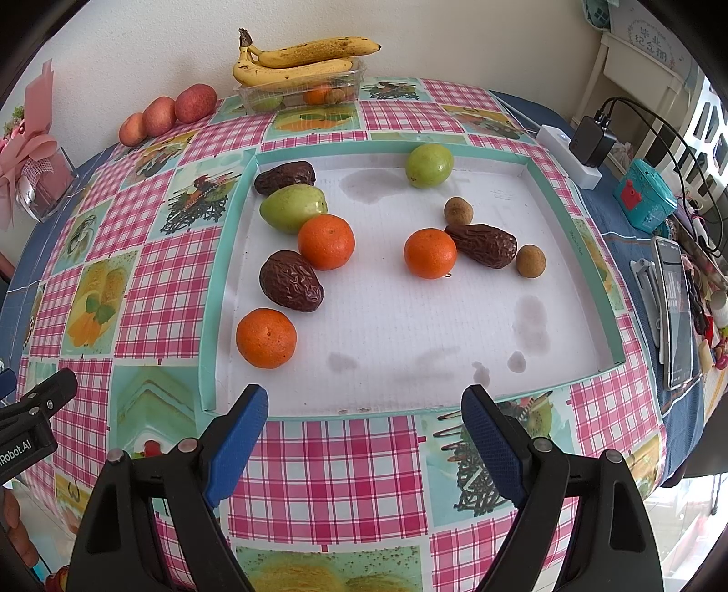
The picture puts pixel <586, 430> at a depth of 0.148m.
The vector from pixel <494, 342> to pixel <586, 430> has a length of 0.110m.
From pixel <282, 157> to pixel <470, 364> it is 0.243m.
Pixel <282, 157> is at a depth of 0.232m.
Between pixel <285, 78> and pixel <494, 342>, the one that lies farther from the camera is pixel <285, 78>.
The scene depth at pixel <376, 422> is 0.160m.
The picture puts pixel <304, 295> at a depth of 0.170m.
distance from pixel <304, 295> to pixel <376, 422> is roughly 0.089m
